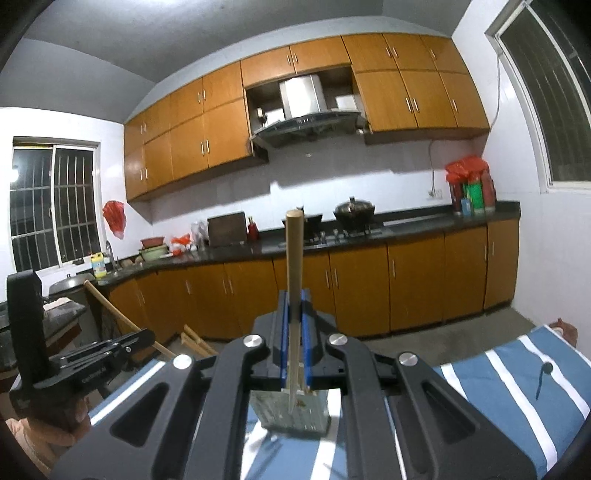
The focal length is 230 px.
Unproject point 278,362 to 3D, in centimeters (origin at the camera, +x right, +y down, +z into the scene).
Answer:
(-0.5, 4.2, 7.0)

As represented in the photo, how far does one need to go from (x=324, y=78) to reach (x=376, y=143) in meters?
0.737

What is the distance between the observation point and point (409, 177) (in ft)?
5.763

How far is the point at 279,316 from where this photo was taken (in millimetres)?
95

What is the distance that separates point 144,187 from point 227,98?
4.001 feet

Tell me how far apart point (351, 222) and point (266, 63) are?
1518 millimetres

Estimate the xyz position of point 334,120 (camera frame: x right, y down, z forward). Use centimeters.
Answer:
(28.9, -85.7, 144.6)

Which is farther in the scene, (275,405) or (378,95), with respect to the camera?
(378,95)

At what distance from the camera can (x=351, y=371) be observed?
2.40 inches

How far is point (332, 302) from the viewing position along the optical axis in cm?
149.1

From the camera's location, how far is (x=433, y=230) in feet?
4.164

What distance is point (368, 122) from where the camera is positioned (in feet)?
4.727

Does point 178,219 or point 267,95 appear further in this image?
point 178,219

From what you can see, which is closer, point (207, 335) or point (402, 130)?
point (402, 130)

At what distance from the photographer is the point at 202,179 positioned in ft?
6.800

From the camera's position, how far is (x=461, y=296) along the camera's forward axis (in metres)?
1.282

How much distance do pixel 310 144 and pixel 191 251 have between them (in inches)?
60.44
